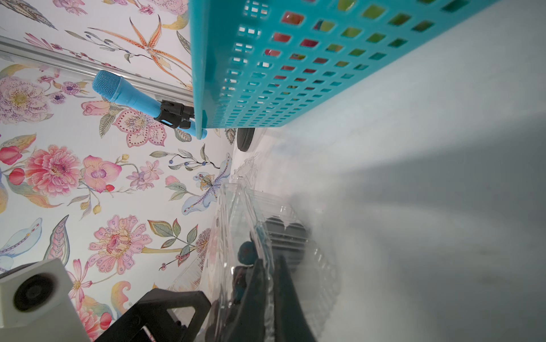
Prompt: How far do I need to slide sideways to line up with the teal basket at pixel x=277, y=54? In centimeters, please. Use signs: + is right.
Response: 0.4

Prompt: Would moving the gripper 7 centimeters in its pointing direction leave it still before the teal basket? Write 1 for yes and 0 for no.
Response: 0

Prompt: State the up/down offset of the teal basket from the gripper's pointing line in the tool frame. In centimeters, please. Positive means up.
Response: 9.1

